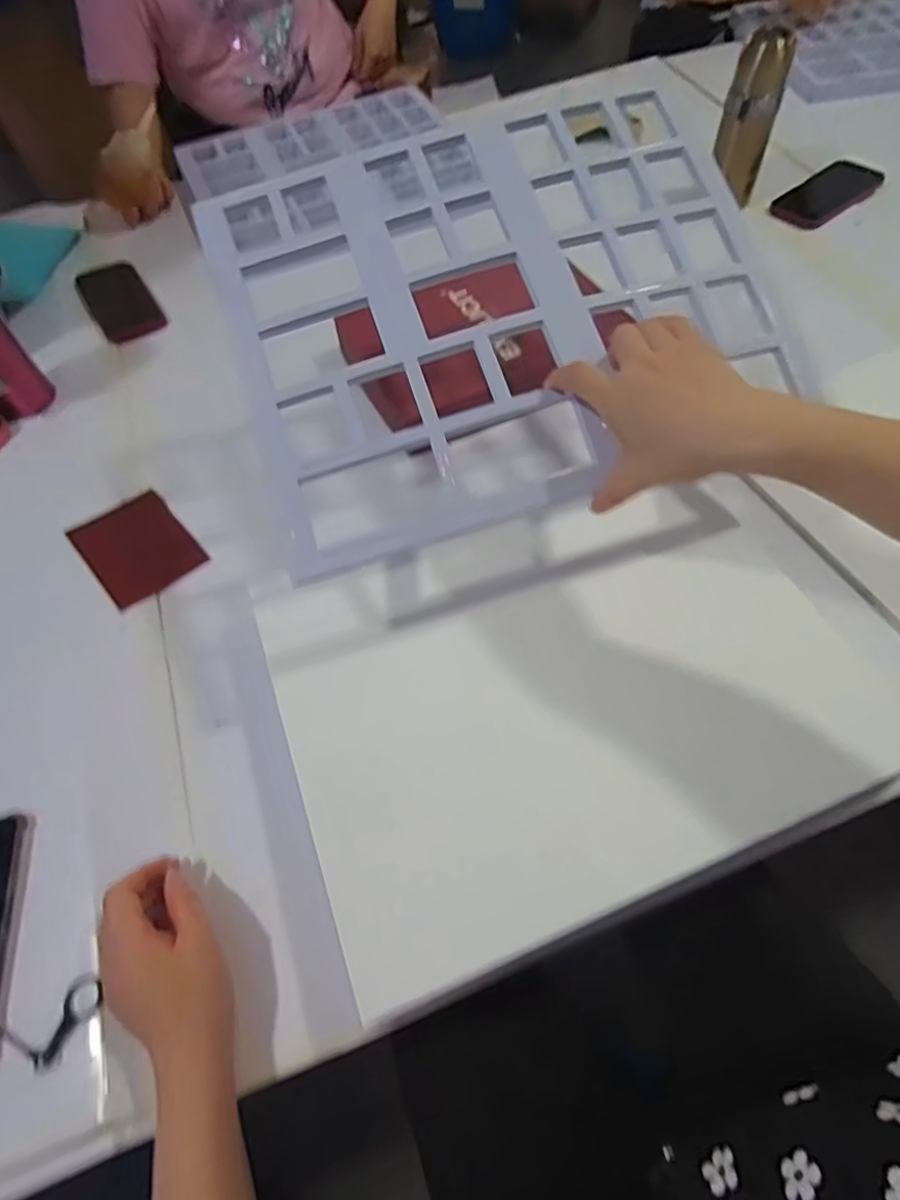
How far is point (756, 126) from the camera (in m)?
0.773
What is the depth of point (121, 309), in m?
0.854
